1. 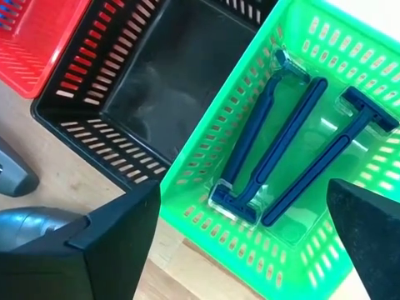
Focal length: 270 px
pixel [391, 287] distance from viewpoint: 2.7 inches
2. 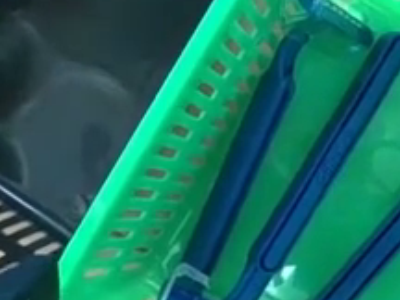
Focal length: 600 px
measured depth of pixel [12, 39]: 9.0 inches
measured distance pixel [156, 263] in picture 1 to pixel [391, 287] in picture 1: 7.7 inches
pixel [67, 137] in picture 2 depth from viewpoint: 8.8 inches
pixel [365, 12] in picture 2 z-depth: 7.9 inches
